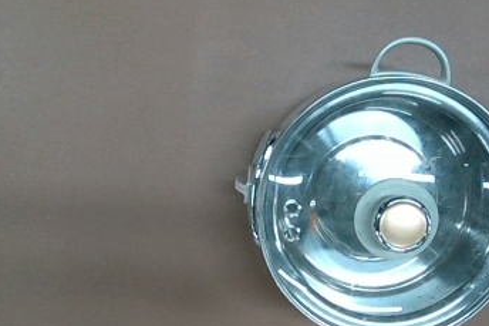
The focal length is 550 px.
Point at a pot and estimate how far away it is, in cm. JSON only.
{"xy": [391, 225], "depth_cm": 44.0}
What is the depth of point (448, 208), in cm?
56.0
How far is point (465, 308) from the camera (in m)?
0.508
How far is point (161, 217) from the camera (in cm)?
63.0
